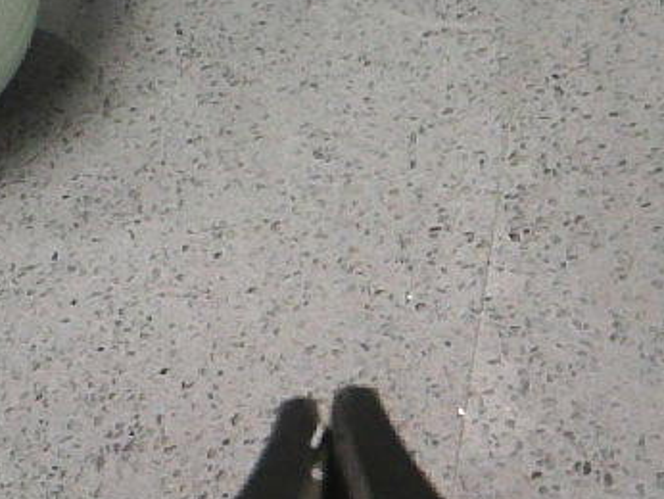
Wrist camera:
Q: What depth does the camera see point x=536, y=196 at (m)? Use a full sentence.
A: Relative to the camera, point x=536, y=196 sits at a depth of 0.271 m.
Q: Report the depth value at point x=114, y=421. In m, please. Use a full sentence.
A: Looking through the camera, point x=114, y=421 is about 0.252 m away.
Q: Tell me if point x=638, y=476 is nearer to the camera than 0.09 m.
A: No.
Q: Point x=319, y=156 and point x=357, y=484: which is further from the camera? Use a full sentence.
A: Between point x=319, y=156 and point x=357, y=484, the object deeper in the scene is point x=319, y=156.
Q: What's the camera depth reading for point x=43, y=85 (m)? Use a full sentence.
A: From where the picture was taken, point x=43, y=85 is about 0.326 m away.
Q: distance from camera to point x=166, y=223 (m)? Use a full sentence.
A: In this image, the depth of point x=166, y=223 is roughly 0.285 m.
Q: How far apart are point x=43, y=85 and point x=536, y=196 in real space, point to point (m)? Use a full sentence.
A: distance from point x=43, y=85 to point x=536, y=196 is roughly 0.173 m
